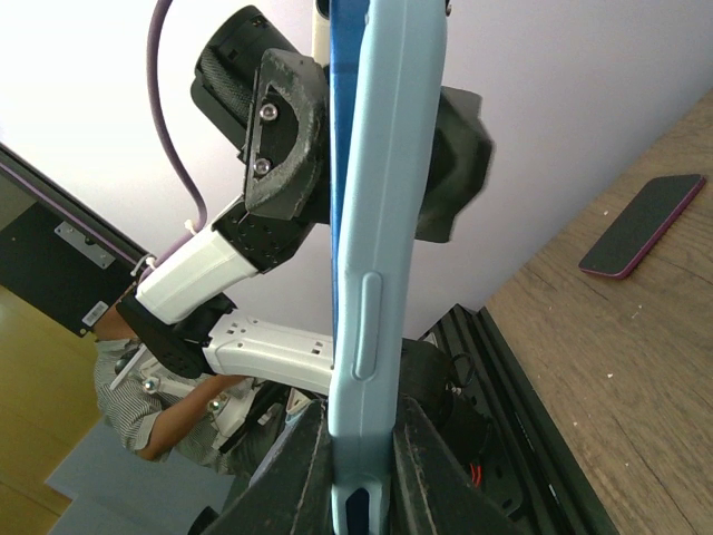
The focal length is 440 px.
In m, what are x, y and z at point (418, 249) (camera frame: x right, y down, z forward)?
(0.106, -0.030, 0.721)

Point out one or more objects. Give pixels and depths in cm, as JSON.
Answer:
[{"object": "checked shirt", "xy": [139, 390], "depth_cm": 123.1}]

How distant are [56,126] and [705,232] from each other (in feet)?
2.82

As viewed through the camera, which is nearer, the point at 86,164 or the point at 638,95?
the point at 638,95

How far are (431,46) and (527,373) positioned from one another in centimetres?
49.0

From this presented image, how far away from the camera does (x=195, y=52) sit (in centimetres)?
62.2

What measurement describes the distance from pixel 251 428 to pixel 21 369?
2303 mm

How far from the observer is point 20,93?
647 millimetres

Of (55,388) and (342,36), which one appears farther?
(55,388)

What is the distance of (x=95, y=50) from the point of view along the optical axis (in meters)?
0.62

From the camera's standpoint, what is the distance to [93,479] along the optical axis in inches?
109.97

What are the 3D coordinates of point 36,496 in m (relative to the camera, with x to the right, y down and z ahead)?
(-1.988, 1.431, 2.692)

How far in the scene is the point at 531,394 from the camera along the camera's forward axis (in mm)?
464

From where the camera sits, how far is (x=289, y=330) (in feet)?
1.55

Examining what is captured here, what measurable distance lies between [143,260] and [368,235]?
29.02 inches

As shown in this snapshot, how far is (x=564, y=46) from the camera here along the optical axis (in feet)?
2.00

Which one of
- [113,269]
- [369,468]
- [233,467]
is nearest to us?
[369,468]

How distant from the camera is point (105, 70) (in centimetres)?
62.7
